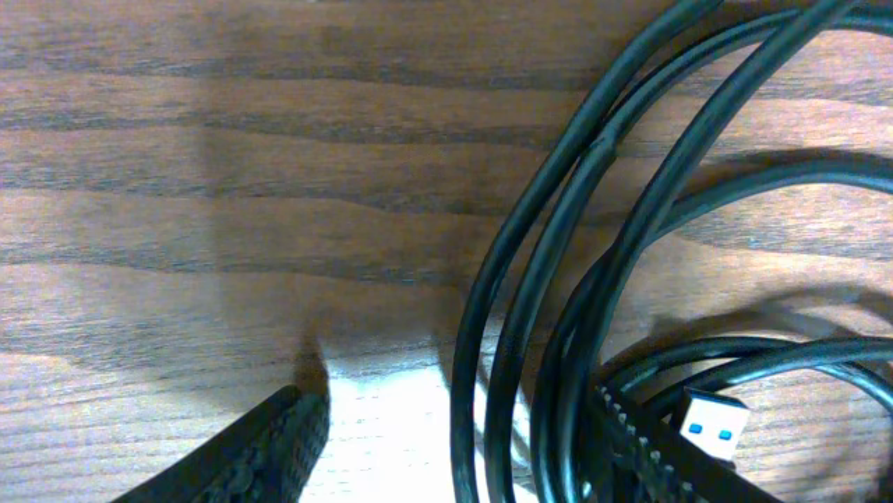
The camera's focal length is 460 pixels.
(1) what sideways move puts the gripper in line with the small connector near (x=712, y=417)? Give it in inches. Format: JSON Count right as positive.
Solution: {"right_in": 2.2}
